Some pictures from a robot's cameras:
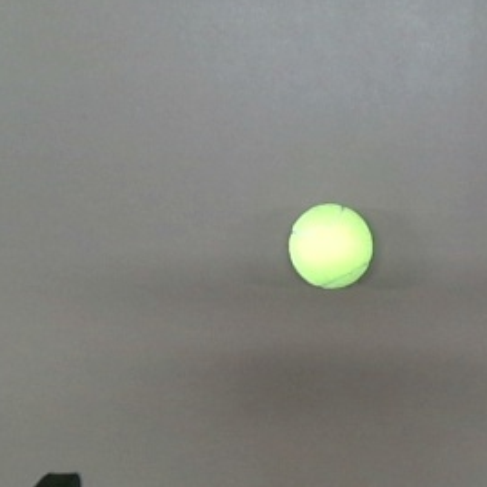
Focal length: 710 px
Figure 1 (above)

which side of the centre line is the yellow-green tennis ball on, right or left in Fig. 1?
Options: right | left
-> right
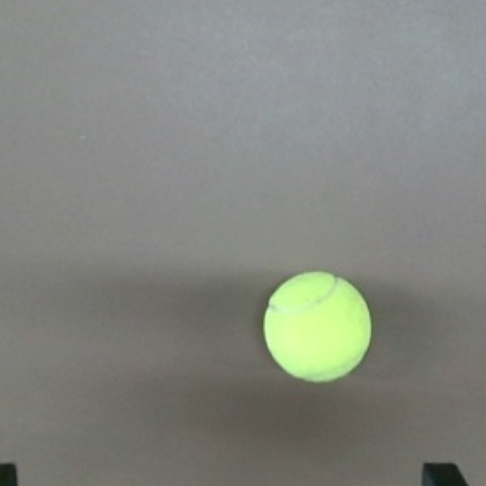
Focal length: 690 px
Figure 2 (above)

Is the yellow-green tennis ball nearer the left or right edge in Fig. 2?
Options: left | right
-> right
